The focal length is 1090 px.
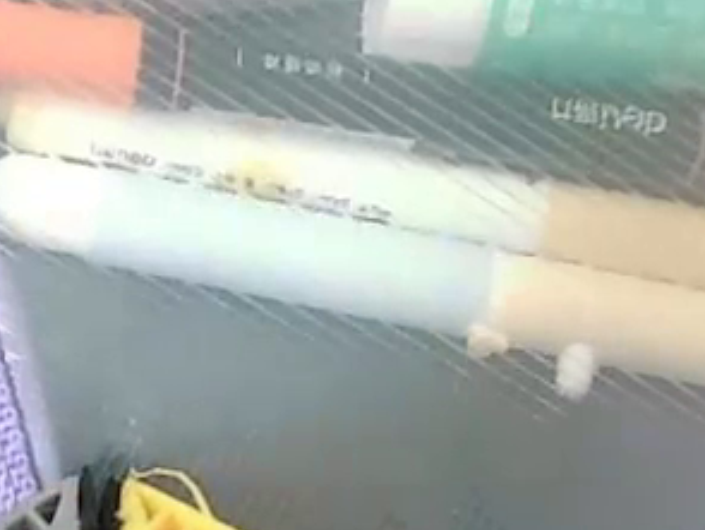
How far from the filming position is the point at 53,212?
0.148 m

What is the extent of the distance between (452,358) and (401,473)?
17 millimetres

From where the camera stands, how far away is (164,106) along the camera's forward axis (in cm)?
15.2

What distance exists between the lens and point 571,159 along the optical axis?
16.1 cm

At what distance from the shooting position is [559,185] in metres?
0.160

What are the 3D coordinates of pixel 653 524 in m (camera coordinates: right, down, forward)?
(0.040, 0.035, 0.151)

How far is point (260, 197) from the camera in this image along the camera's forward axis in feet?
0.498

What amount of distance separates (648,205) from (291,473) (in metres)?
0.063

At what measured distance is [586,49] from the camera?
0.526 feet

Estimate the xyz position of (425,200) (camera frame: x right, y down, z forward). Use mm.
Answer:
(10, -9, 155)

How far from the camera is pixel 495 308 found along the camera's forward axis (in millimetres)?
154

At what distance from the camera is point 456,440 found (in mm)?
149

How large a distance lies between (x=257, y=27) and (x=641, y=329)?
0.223 feet

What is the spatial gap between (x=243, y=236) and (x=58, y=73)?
0.035m

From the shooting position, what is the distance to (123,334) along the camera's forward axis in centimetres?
14.7

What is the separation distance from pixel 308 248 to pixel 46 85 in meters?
0.043

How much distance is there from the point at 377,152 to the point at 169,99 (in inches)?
1.19

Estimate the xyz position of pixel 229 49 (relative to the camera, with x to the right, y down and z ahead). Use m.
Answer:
(-0.017, -0.030, 0.155)
